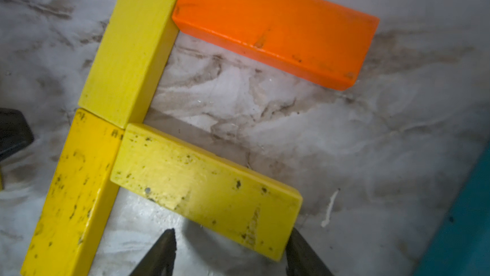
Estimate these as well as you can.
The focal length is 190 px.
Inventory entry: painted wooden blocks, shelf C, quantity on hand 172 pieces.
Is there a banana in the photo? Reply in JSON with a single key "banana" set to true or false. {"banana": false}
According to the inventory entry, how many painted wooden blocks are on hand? There are 172 pieces on hand.
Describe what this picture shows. Worn yellow blocks and an orange block lie on a marbled surface, with dark gripper tips at the bottom edge and part of a teal object at the right.
In which direction and by how much should the end effector translate sideways to align with the orange bar at (274, 23)? About 0.019 m right.
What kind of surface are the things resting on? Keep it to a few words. A marble-patterned surface
